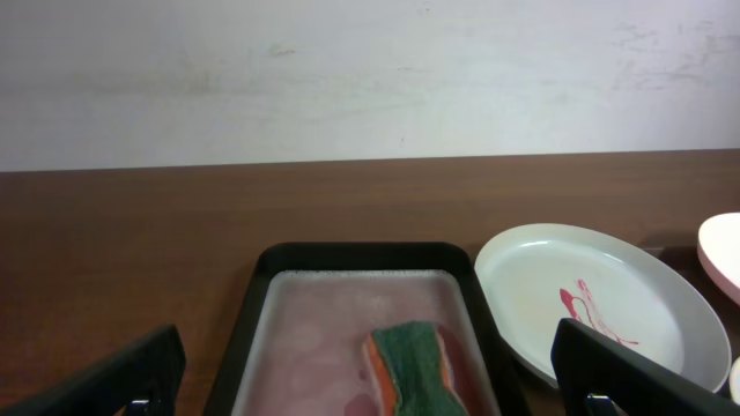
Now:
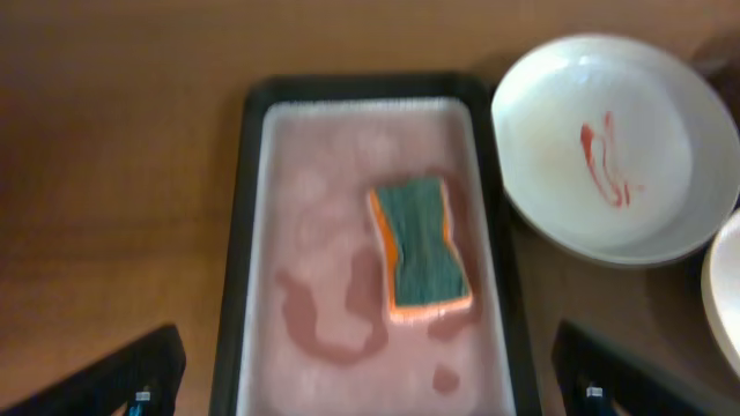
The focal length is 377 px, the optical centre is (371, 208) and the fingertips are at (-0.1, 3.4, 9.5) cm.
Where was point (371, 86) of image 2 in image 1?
[369, 256]
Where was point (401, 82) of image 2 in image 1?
[395, 253]
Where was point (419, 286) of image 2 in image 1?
out of view
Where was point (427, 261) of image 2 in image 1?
[427, 399]
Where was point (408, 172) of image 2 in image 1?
[403, 323]
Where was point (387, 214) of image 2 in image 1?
[384, 354]
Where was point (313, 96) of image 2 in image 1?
[317, 267]
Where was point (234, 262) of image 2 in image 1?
[214, 407]
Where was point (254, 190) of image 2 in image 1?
[251, 339]
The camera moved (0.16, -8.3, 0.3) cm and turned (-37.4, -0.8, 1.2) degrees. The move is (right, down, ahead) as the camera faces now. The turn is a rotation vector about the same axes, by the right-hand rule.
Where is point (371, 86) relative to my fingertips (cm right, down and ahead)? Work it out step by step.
Match in image 1: (369, 256)
Lens distortion: small
Corrected for the turn = (369, 256) rotated by (37.4, 0.8, -1.2) degrees = (373, -11)
Shift in y = -11 − 86 = -97 px
Pixels from centre = -11 − 208 = -219 px
Depth = (focal length × move down − pixels from centre × move ahead) ÷ shift = (377 × (-8.3) − (-219) × 0.3) ÷ (-97) = (-3129.1 − (-65.7)) ÷ (-97) = -3063.4 ÷ (-97) = 31.6 cm
Right of the camera = (x − centre x) × depth ÷ focal length = (371 − 371) × 31.6 ÷ 377 = 0.0 cm
Down from the camera = (y − centre y) × depth ÷ focal length = (86 − 208) × 31.6 ÷ 377 = -10.2 cm
From the fingertips = (right, down, depth) − fingertips = (0.0, -10.2, 31.6) − (-0.1, 3.4, 9.5) = (0.1, -13.6, 22.1) cm
Between the fingers? no
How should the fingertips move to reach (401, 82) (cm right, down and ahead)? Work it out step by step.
Match in image 1: (395, 253)
Lens distortion: small
Corrected for the turn = (395, 253) rotated by (37.4, 0.8, -1.2) degrees = (403, -16)
Shift in y = -16 − 82 = -98 px
Pixels from centre = -16 − 208 = -224 px
Depth = (focal length × move down − pixels from centre × move ahead) ÷ shift = (377 × (-8.3) − (-224) × 0.3) ÷ (-98) = (-3129.1 − (-67.2)) ÷ (-98) = -3061.9 ÷ (-98) = 31.2 cm
Right of the camera = (x − centre x) × depth ÷ focal length = (401 − 371) × 31.2 ÷ 377 = 2.5 cm
Down from the camera = (y − centre y) × depth ÷ focal length = (82 − 208) × 31.2 ÷ 377 = -10.4 cm
From the fingertips = (right, down, depth) − fingertips = (2.5, -10.4, 31.2) − (-0.1, 3.4, 9.5) = (2.6, -13.8, 21.7) cm
Between the fingers? no
